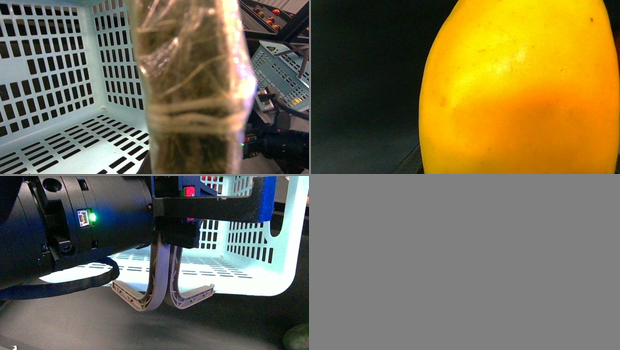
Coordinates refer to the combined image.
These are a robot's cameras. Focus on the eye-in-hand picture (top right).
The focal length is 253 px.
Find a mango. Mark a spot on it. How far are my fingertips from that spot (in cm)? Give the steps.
Where the fingertips would meet: pixel (501, 134), depth ≈ 10.0 cm
Mango: pixel (521, 87), depth ≈ 5.9 cm
Ahead = object depth - fingertip depth = 5.9 - 10.0 = -4.1 cm
Right of the fingertips ≈ 0.1 cm
Down from the fingertips ≈ -2.0 cm
Distance = sqrt(ahead^2 + right^2 + down^2) = sqrt((-4.1)^2 + 0.1^2 + (-2.0)^2) = 4.6 cm
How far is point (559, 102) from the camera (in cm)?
6.0
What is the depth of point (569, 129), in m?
0.061
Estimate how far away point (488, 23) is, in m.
0.063
